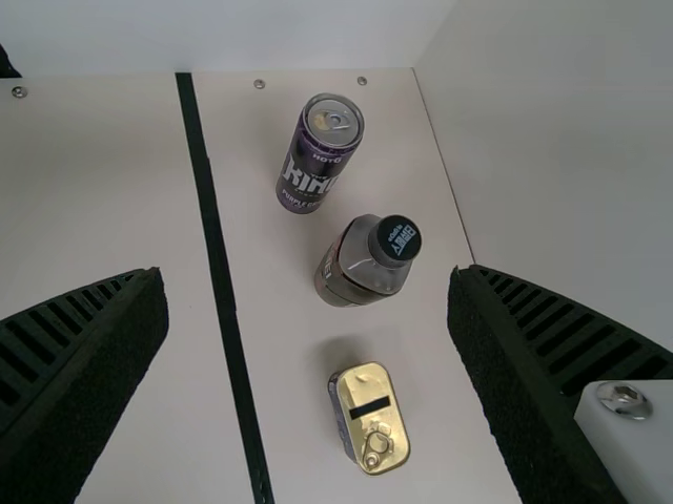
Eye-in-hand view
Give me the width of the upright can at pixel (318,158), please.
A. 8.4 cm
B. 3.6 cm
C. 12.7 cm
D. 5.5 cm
D. 5.5 cm
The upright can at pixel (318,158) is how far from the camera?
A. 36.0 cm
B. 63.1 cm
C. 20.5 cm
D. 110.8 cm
A. 36.0 cm
